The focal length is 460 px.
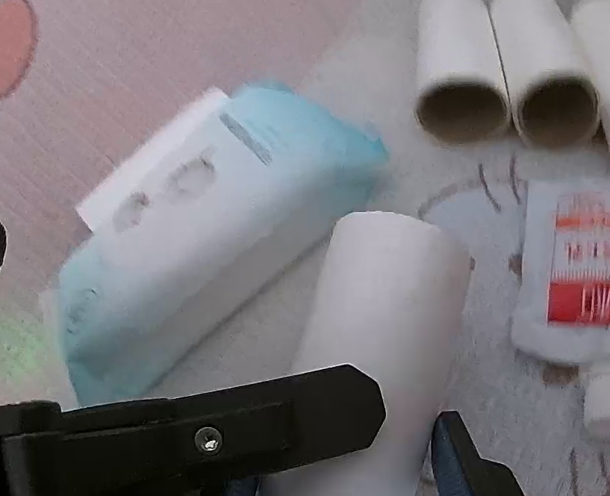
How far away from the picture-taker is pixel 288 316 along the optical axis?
180mm

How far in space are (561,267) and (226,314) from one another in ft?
0.434

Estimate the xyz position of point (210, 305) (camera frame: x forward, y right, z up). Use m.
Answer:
(0.183, -0.039, -0.023)

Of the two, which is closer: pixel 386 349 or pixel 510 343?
pixel 386 349

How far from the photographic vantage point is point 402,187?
18.9 centimetres

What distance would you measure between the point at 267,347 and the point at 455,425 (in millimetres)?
89

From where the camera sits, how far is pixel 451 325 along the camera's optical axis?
0.353 ft

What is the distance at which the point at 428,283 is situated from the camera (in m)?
0.105

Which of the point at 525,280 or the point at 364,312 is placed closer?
the point at 364,312

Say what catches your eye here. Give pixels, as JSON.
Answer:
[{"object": "blue tissue pack", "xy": [223, 232]}]

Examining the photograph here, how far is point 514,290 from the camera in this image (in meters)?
0.156

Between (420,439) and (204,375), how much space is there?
0.103 meters

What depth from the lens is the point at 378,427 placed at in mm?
90

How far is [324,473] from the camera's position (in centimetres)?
9.5

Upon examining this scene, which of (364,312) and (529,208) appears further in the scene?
(529,208)

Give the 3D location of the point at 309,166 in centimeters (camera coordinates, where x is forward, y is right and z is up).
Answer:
(18.0, 0.2, 3.2)

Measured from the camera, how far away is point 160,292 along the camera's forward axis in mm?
175

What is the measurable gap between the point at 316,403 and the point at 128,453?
3.8 cm
